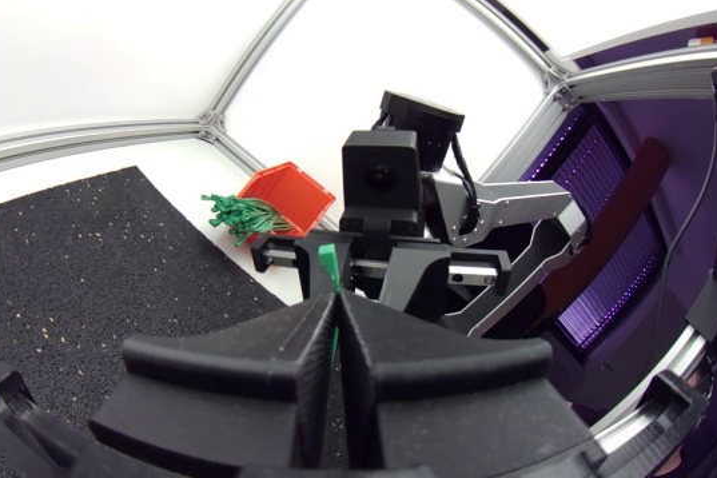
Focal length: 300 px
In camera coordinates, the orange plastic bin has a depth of 712 mm.
